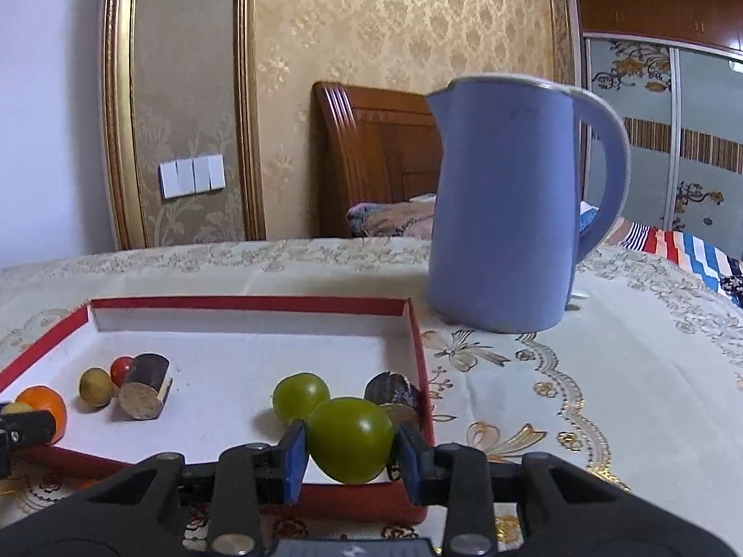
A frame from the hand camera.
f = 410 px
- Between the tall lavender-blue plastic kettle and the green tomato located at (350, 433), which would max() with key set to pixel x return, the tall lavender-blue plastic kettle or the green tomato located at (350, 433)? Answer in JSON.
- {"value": "the tall lavender-blue plastic kettle"}
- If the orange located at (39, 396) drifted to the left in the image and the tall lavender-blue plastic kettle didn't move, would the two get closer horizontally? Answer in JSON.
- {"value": "no"}
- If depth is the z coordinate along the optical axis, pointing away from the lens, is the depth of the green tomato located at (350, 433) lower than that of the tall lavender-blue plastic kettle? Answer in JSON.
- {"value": "yes"}
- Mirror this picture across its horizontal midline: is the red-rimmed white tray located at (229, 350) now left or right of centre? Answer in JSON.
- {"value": "left"}
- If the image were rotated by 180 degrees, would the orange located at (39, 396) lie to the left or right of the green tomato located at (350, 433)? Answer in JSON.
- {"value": "right"}
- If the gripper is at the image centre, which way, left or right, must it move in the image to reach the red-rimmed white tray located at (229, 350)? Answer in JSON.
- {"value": "left"}
